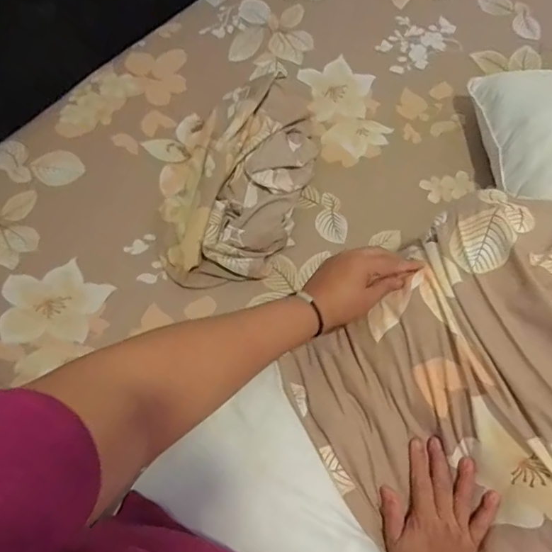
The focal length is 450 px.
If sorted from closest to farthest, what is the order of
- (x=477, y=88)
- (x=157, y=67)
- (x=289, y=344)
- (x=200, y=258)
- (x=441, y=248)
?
(x=289, y=344) → (x=441, y=248) → (x=200, y=258) → (x=477, y=88) → (x=157, y=67)

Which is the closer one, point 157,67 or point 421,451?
point 421,451

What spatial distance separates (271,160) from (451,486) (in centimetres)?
50.8

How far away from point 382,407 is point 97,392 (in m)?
0.314

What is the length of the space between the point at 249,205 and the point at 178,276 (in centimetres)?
15.9

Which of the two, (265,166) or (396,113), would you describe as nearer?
(265,166)

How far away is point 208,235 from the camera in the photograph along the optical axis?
0.675 metres

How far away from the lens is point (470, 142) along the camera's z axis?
789mm

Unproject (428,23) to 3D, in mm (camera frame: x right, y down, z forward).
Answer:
(304, -504, 891)

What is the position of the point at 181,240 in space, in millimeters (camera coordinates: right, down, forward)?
(-143, -53, 690)

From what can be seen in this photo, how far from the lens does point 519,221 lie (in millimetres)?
473

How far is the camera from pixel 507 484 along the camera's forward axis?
0.443 meters

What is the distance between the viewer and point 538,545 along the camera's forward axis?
0.429 metres

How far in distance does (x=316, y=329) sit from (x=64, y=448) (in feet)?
0.881

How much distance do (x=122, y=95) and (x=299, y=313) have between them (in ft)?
2.053

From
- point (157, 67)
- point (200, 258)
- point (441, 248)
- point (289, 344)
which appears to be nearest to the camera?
point (289, 344)

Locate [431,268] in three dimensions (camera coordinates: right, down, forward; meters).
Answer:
(0.170, -0.008, 0.490)

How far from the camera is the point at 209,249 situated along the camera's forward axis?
67.6 centimetres

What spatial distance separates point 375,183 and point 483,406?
450 mm

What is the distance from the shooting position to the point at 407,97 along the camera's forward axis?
83.3 centimetres

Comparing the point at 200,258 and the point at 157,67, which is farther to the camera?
the point at 157,67

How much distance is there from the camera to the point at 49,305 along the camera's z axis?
700 millimetres

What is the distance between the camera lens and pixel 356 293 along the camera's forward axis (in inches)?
18.41
